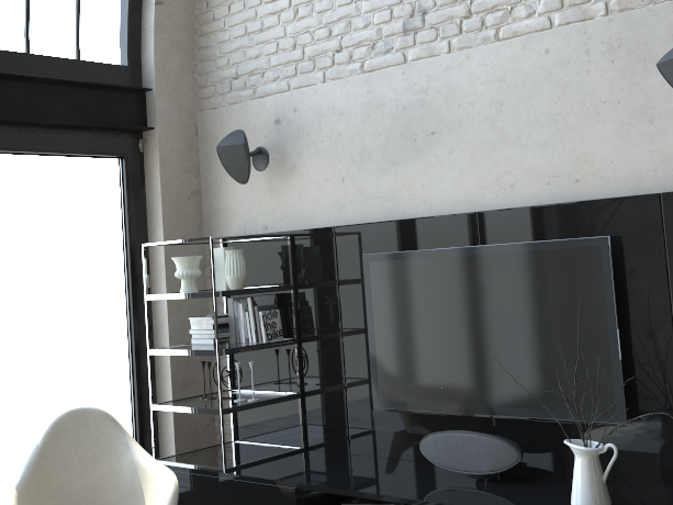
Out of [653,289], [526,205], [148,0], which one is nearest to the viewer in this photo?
[653,289]

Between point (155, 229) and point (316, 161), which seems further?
point (155, 229)

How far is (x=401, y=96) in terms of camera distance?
487 cm

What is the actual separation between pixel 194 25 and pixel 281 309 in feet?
6.18

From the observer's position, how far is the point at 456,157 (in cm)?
467

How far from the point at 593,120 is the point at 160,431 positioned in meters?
3.09

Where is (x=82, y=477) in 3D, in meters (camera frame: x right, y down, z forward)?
(-1.17, 1.03, 4.53)

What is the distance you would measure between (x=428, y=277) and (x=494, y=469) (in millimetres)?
927

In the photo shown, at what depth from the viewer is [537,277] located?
4.24 metres

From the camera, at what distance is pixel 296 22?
17.5 feet

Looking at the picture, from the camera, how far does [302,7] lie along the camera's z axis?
17.4 feet

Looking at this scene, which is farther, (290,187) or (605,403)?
(290,187)

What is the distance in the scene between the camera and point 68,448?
4557 millimetres

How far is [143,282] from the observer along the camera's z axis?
5.71m

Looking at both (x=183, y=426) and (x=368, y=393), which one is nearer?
(x=368, y=393)

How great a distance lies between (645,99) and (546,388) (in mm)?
1291

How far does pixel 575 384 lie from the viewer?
414cm

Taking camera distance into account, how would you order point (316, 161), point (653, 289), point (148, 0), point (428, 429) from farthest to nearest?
point (148, 0) > point (316, 161) > point (428, 429) > point (653, 289)

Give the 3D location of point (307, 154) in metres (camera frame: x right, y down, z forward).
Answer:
(-0.16, -0.54, 5.31)

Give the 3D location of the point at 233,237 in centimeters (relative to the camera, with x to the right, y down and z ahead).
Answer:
(-53, -8, 496)

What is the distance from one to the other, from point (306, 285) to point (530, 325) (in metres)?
1.39

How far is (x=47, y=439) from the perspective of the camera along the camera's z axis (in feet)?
14.9

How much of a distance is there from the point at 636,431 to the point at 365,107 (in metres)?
2.08
